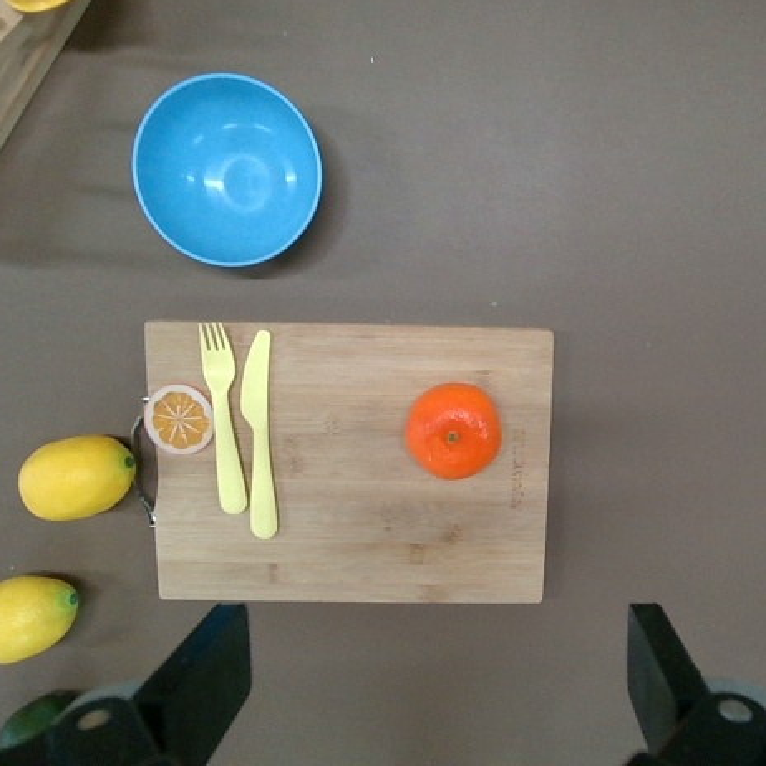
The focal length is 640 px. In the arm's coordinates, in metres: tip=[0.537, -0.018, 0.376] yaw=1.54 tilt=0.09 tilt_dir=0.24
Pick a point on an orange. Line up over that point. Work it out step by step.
Orange: at (451, 425)
Spot straight below the gripper: (458, 375)
Error right in the picture: about -0.004 m
Error up in the picture: about -0.027 m
Picture right, in the arm's axes = (cos(yaw), sin(yaw)) = (cos(1.54), sin(1.54)) = (0.031, 1.000)
Picture up, in the arm's axes = (-sin(yaw), cos(yaw)) = (-1.000, 0.031)
Move = error right * picture right + error up * picture up = -0.004 * (0.031, 1.000) + (-0.027) * (-1.000, 0.031) = (0.027, -0.005) m
Target = tip + move = (0.537, -0.018) + (0.027, -0.005) = (0.564, -0.023) m
Distance to move = sqrt(0.027^2 + (-0.005)^2) = 0.027 m
Lined up before moving (within 0.02 m)? 0.027 >= 0.02, so no
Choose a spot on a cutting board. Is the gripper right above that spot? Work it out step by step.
Cutting board: at (373, 529)
Spot straight below the gripper: (458, 375)
Error right in the picture: about -0.074 m
Error up in the picture: about -0.130 m
Picture right, in the arm's axes = (cos(yaw), sin(yaw)) = (cos(1.54), sin(1.54)) = (0.031, 1.000)
Picture up, in the arm's axes = (-sin(yaw), cos(yaw)) = (-1.000, 0.031)
Move = error right * picture right + error up * picture up = -0.074 * (0.031, 1.000) + (-0.130) * (-1.000, 0.031) = (0.128, -0.078) m
Target = tip + move = (0.537, -0.018) + (0.128, -0.078) = (0.665, -0.096) m
Distance to move = sqrt(0.128^2 + (-0.078)^2) = 0.150 m
Lined up (within 0.02 m)? 0.150 >= 0.02, so no
